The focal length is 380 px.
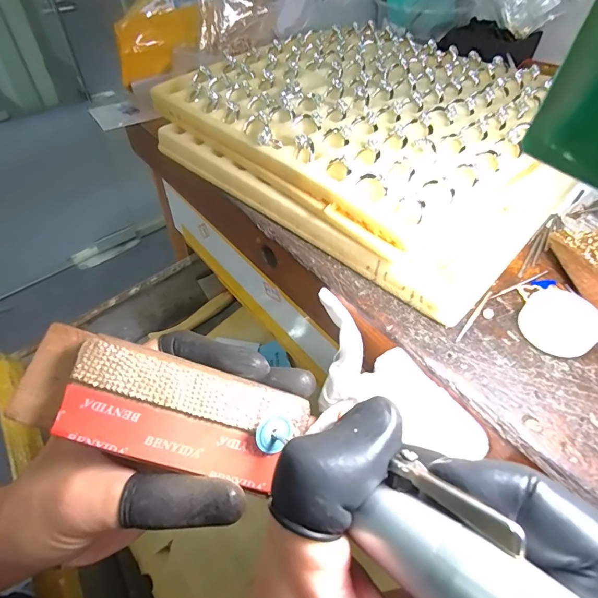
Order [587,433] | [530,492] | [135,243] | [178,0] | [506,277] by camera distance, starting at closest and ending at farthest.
[530,492] → [587,433] → [506,277] → [178,0] → [135,243]

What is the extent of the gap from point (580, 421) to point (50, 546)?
0.224m

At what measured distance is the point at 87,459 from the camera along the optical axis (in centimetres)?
17.1

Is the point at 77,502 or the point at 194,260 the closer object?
the point at 77,502

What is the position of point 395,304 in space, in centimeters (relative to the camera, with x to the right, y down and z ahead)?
(5.0, 0.3, 19.9)

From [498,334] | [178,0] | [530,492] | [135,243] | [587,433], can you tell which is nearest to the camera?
[530,492]

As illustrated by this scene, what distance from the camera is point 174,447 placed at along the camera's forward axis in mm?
165

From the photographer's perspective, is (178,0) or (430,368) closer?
(430,368)

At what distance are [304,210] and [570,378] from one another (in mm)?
156

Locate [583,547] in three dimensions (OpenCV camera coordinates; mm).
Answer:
(58, 51, 79)

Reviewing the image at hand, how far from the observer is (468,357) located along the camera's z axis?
178 mm

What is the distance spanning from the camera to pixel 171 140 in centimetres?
29.3

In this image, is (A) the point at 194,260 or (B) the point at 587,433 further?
(A) the point at 194,260

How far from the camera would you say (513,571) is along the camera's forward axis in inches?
13.67

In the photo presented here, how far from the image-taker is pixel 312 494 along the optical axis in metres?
0.098

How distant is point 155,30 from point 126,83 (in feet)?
0.176

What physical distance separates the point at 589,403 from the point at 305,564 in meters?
0.140

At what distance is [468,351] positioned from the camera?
0.590ft

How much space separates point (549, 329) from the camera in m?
0.183

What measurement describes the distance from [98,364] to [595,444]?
207 mm

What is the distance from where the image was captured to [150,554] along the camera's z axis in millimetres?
336

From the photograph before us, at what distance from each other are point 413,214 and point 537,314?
7.7 cm

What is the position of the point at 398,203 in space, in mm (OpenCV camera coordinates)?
(52, -50, 200)
